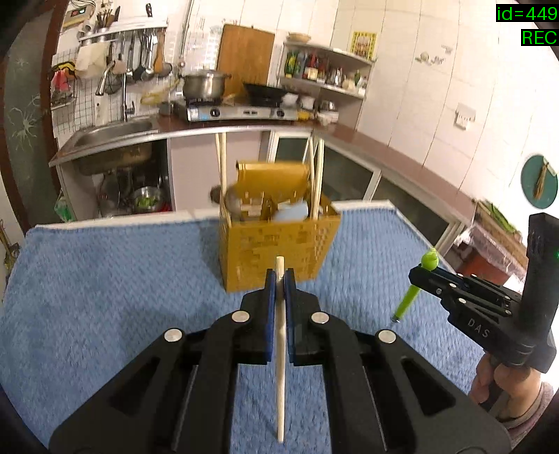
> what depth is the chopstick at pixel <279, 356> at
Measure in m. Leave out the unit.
0.11
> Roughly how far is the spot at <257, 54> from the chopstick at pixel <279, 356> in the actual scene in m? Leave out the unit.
1.78
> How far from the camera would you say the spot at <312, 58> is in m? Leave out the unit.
1.30
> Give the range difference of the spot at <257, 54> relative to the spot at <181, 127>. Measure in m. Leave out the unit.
0.36
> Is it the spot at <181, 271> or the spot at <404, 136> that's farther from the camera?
spot at <404, 136>
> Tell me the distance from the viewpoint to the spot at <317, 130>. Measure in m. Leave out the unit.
1.28
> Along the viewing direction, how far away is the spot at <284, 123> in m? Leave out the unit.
1.22
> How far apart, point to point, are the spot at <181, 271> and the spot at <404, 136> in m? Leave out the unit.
1.66
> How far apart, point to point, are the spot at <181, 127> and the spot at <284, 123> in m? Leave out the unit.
0.61
